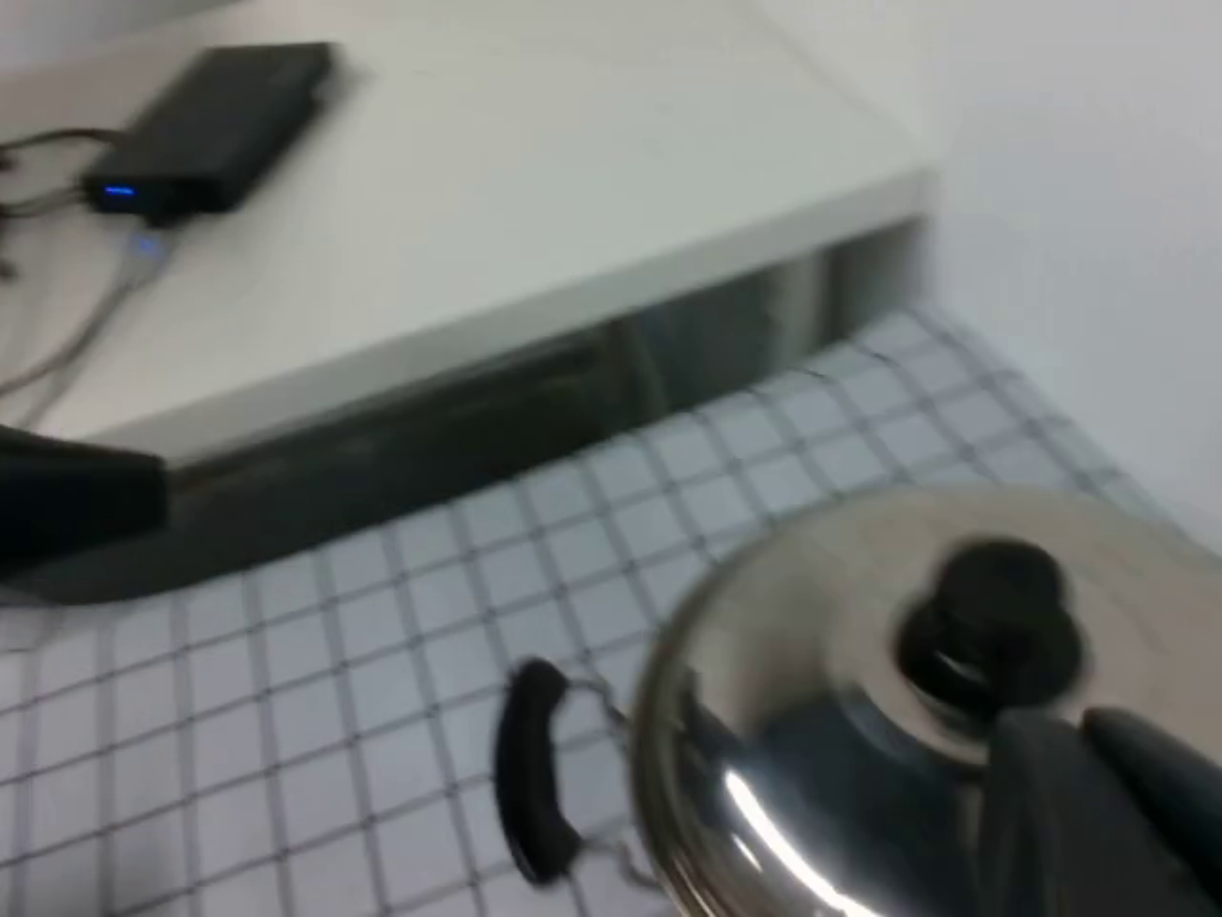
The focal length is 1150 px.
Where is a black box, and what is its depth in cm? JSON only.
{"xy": [209, 130], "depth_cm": 83.6}
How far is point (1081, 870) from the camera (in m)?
0.086
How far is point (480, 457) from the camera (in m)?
1.720
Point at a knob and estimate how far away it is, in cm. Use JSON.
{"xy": [991, 619], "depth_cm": 32.8}
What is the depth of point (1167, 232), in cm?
56.2
